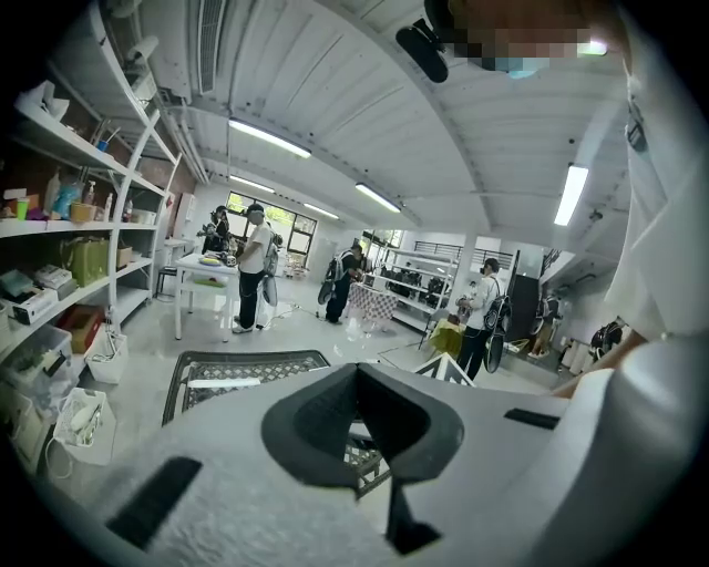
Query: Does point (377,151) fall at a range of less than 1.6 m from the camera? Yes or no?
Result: No.
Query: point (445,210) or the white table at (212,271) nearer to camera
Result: The white table at (212,271).
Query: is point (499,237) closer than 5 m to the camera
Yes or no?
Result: Yes.
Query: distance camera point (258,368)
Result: 0.56 m.
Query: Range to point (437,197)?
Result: 2.83 m.
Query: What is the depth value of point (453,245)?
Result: 4.61 m.
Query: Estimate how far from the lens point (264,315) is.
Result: 2.41 m.
